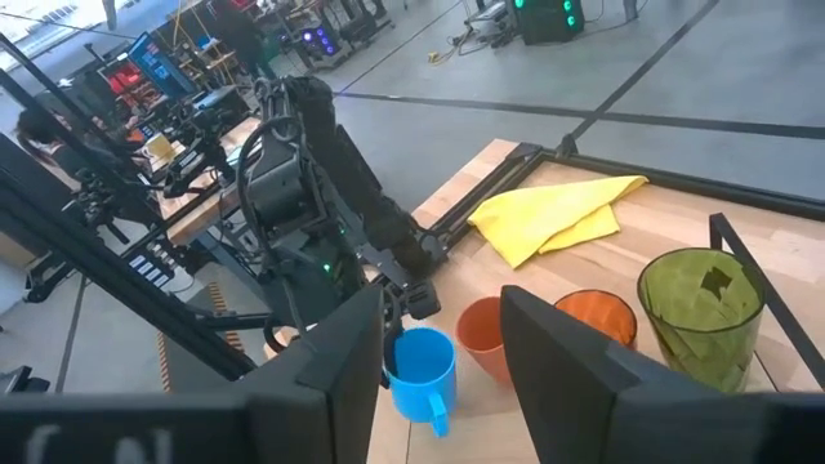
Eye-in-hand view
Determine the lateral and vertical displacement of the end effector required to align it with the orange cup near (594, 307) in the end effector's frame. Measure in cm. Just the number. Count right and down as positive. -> [+18.7, +18.0]
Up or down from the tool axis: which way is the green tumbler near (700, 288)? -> down
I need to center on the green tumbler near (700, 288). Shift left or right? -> right
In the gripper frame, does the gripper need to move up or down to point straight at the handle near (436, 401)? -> down
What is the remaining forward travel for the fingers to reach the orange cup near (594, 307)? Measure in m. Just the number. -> 0.302
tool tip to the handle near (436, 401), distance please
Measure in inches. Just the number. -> 16.3
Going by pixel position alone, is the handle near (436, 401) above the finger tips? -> No.
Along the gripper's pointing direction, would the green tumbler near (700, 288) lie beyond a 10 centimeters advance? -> Yes.
